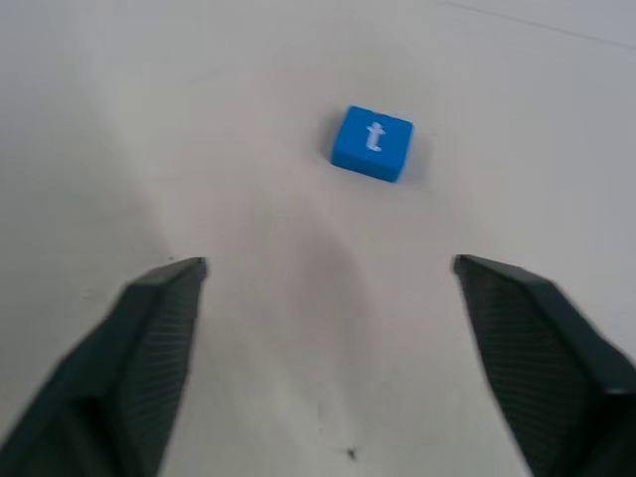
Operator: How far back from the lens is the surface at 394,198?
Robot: 6.4 in or so.
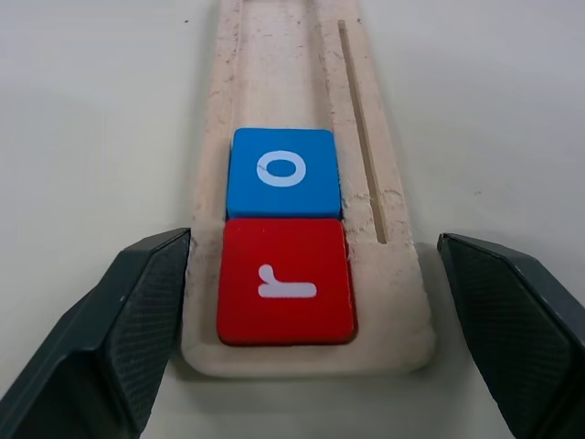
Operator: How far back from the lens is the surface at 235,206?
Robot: 3.8 in or so.
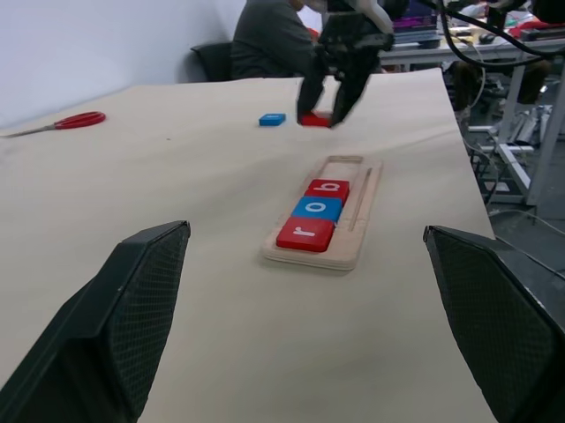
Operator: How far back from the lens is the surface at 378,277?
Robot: 7.7 in or so.
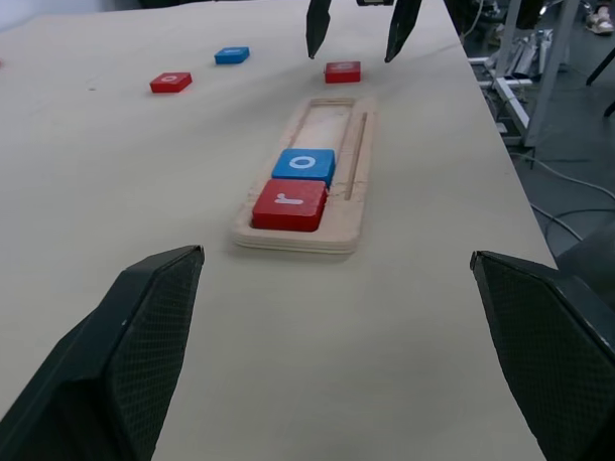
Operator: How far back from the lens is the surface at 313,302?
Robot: 6.2 in or so.
